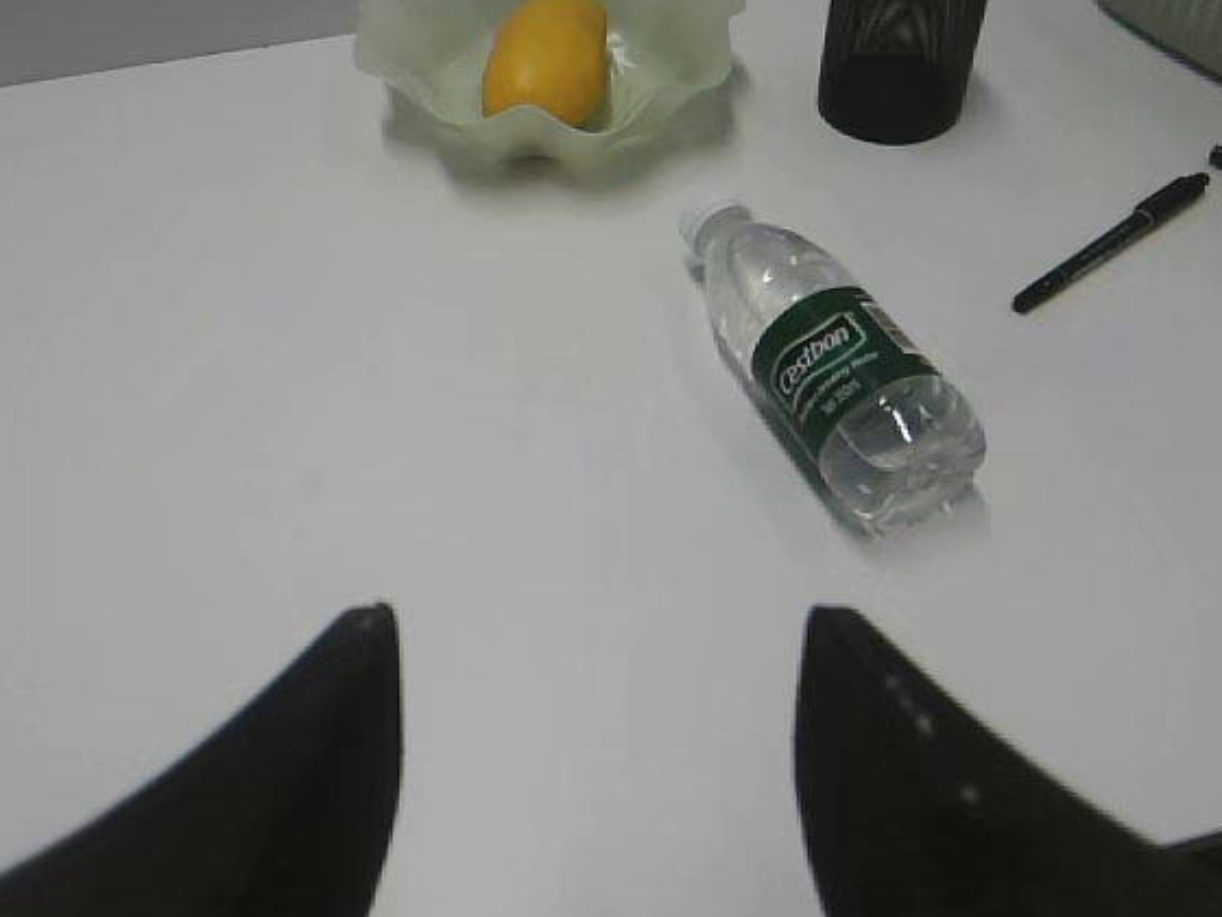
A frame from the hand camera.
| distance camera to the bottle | 39 centimeters |
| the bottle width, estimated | 6 centimeters |
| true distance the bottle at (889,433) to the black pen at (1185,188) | 26 centimeters |
